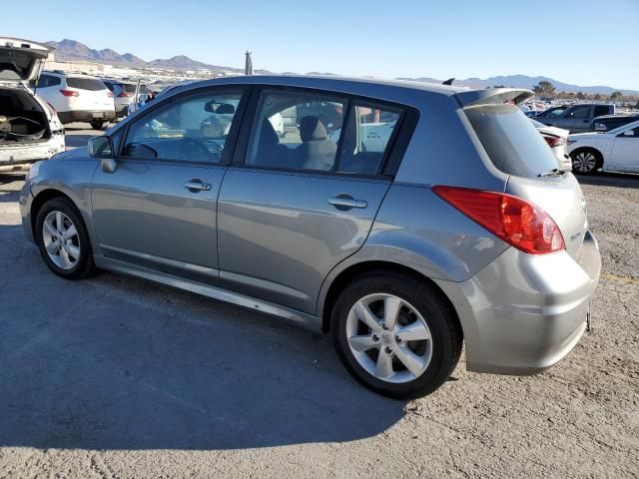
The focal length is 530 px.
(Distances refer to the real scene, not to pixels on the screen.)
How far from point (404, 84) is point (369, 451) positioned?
198cm

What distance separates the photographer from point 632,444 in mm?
2615

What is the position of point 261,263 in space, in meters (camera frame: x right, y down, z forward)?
(-0.36, 0.15, 3.29)

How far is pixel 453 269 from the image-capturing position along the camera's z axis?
260 cm

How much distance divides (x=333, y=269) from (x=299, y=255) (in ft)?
0.81

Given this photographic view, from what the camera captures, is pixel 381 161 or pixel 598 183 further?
pixel 598 183

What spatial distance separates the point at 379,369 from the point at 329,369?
0.41 metres

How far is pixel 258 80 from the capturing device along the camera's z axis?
346 cm

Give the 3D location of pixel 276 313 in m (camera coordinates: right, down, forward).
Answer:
(-0.27, 0.47, 3.31)

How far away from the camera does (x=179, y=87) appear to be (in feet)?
12.5

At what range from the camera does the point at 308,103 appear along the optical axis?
3260 millimetres

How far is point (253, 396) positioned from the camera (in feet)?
9.58

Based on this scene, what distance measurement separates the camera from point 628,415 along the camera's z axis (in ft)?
9.35

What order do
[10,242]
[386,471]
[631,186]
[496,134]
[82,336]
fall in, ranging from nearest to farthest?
[386,471] < [496,134] < [82,336] < [10,242] < [631,186]

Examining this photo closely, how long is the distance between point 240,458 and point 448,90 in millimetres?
2189

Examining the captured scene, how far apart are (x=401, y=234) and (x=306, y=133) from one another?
95 centimetres

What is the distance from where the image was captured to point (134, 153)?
395 cm

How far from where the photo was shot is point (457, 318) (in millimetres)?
2695

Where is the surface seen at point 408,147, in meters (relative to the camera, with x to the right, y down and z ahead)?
(0.47, -0.49, 2.81)

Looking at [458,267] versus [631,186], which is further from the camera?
[631,186]

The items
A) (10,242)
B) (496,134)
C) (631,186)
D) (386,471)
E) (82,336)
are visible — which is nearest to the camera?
(386,471)

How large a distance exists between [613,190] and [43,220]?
33.0 feet

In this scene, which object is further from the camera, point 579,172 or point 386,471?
point 579,172
